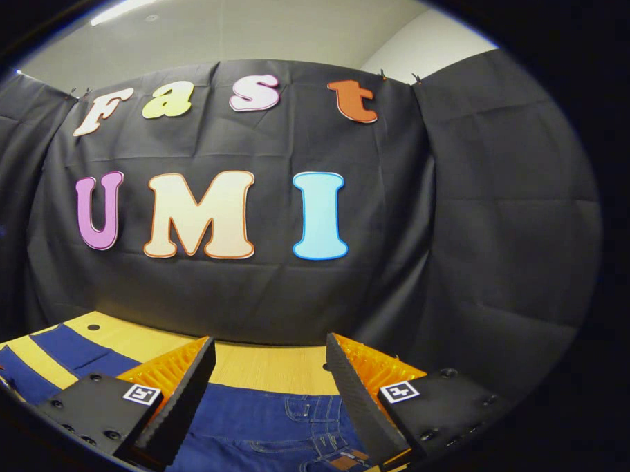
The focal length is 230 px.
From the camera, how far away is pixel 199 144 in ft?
1.96

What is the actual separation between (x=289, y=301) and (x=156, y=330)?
0.49 metres

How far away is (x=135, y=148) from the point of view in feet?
1.75

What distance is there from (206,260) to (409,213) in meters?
0.73

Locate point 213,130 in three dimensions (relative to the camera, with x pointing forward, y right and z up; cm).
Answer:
(61.1, -32.5, 41.4)

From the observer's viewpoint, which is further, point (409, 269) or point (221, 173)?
point (409, 269)

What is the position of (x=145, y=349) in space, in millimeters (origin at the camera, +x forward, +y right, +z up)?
(416, -471, -382)

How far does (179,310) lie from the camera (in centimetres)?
57.9

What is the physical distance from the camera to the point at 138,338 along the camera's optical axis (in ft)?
1.48

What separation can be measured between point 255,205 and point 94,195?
25.02 inches

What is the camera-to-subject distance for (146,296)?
0.55 m

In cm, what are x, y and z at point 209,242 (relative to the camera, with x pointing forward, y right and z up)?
(59.3, -30.8, -2.3)

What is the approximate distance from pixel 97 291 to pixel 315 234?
0.84 metres

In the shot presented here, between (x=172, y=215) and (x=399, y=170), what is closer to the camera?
(x=172, y=215)

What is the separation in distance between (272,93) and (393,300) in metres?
1.00

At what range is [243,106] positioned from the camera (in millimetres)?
641

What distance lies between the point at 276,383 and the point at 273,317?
257 millimetres

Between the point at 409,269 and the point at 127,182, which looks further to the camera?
the point at 409,269

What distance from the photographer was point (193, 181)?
587mm

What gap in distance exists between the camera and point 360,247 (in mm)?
694

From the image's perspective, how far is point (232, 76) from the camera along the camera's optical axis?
641 mm
